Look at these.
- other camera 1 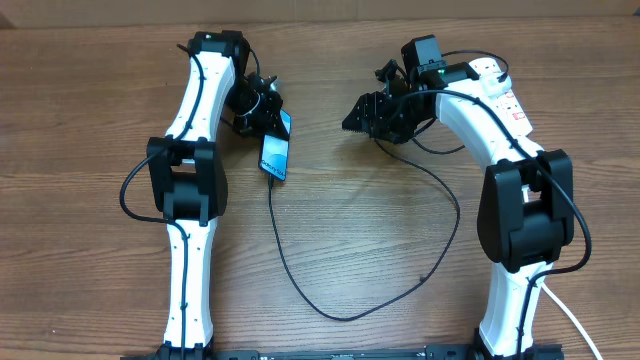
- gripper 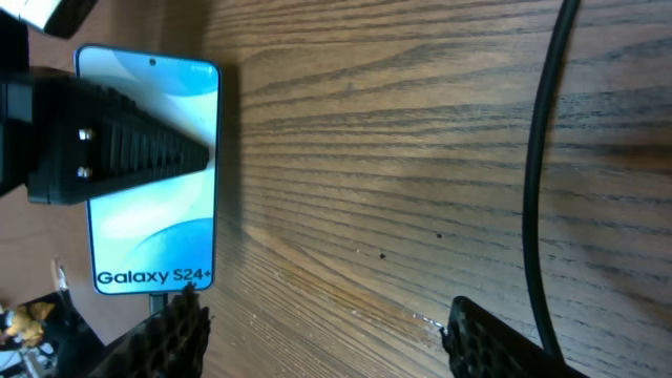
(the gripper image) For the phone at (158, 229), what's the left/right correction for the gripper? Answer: left: 112 mm
